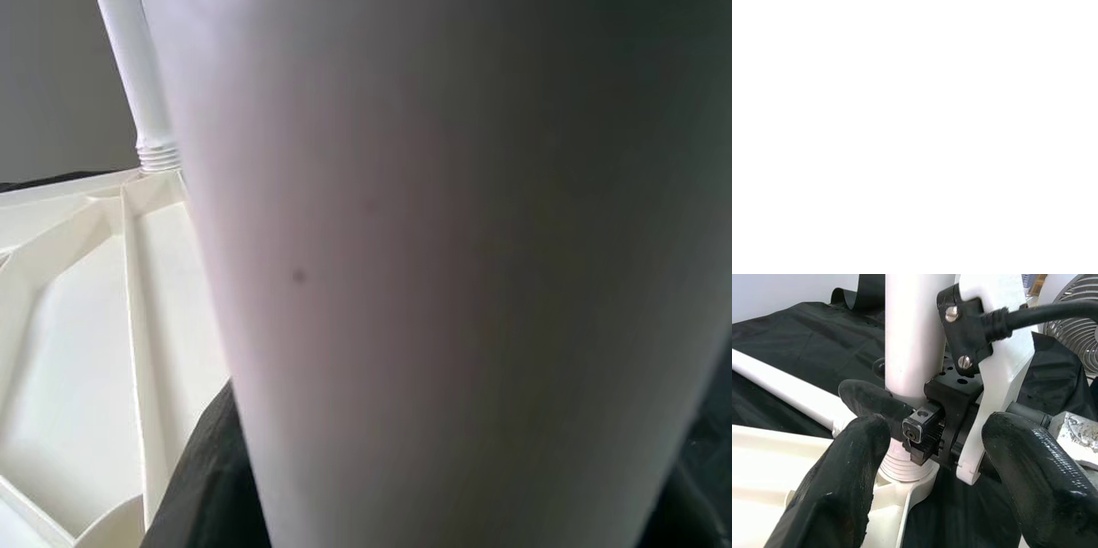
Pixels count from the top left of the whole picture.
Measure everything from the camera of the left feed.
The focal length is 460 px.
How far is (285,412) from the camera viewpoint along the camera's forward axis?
62 mm

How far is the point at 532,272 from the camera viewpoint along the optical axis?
47 millimetres

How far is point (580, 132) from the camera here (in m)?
0.043

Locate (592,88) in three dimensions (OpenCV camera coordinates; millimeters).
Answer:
(21, -17, 42)

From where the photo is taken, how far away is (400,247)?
4.9cm

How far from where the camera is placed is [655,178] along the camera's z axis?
1.80 inches

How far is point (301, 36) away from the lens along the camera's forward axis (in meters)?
0.041

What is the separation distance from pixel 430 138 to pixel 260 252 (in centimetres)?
2.8

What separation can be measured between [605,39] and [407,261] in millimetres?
27

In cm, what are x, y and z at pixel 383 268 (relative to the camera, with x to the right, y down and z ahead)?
(0.2, 0.0, 5.0)

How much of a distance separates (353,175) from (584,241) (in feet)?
0.081

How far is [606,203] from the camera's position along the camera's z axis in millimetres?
45

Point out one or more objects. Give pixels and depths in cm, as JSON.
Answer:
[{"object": "leg", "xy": [433, 286], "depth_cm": 4.9}]

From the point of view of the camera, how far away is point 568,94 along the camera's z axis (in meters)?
0.042
